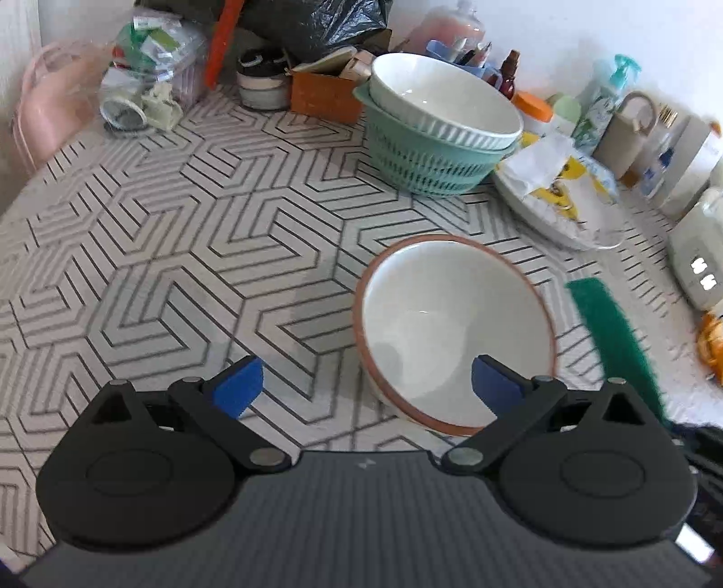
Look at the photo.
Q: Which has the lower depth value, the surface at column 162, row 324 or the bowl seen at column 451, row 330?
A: The surface at column 162, row 324 is the nearer one.
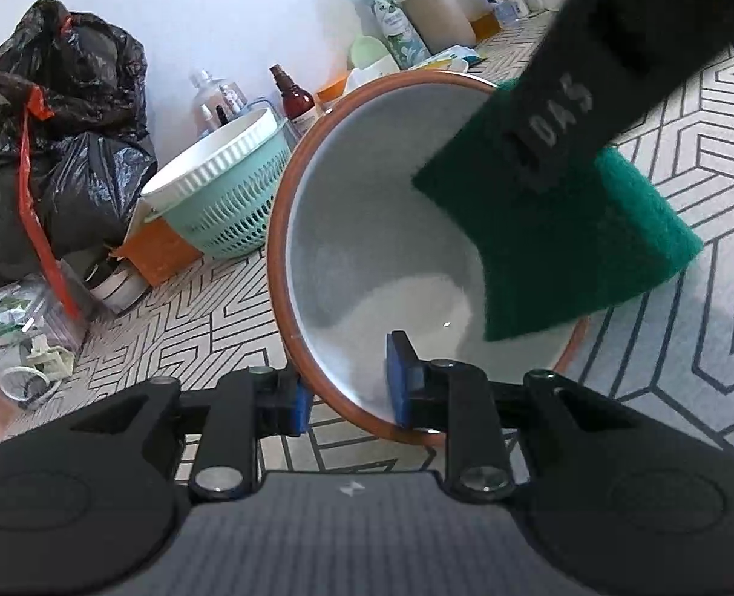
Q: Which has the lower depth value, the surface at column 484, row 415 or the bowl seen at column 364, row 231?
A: The surface at column 484, row 415 is the nearer one.
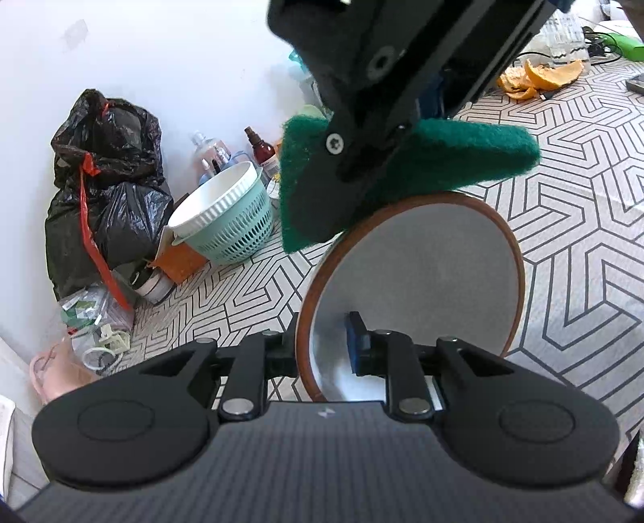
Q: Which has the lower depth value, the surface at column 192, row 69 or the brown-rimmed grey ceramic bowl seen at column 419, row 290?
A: The brown-rimmed grey ceramic bowl seen at column 419, row 290 is the nearer one.
